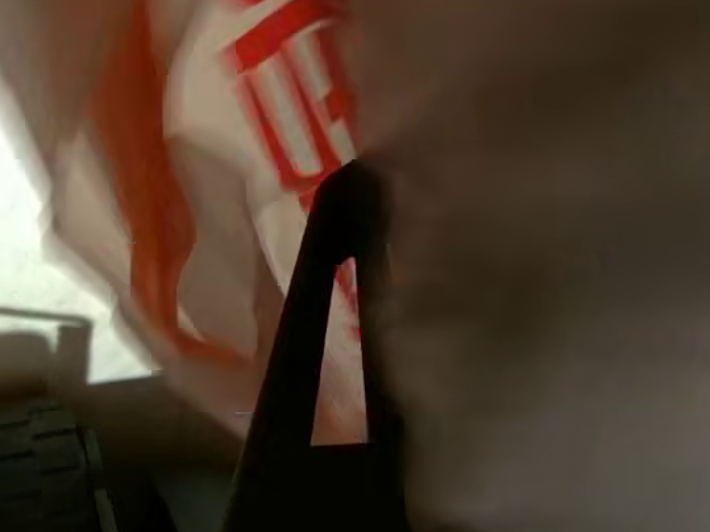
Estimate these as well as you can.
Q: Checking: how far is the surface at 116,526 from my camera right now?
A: The depth is 54.2 cm.
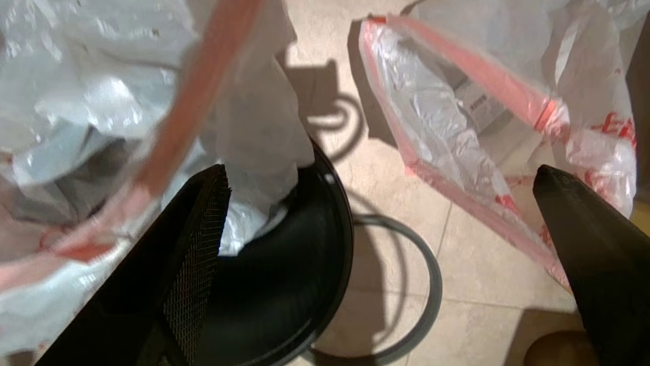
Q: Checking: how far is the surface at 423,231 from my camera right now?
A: The depth is 64.4 cm.
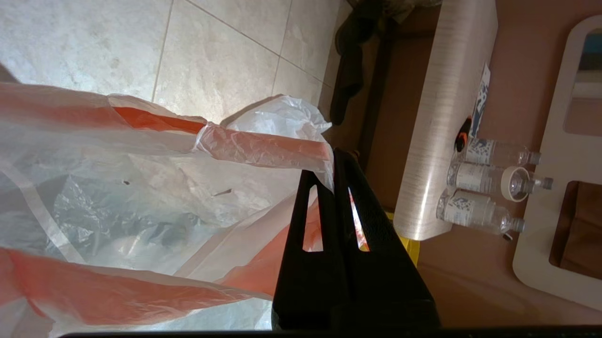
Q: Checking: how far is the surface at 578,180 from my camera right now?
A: The depth is 81.1 cm.
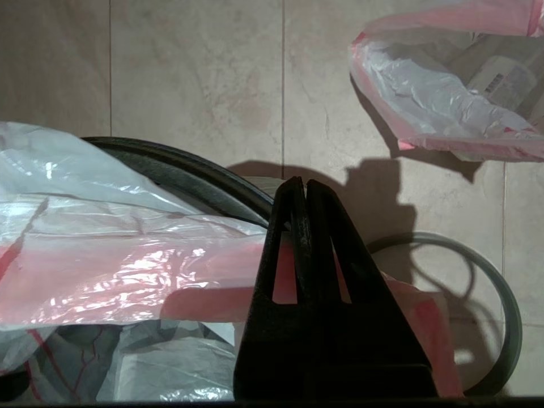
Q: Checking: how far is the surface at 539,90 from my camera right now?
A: The depth is 41.8 cm.
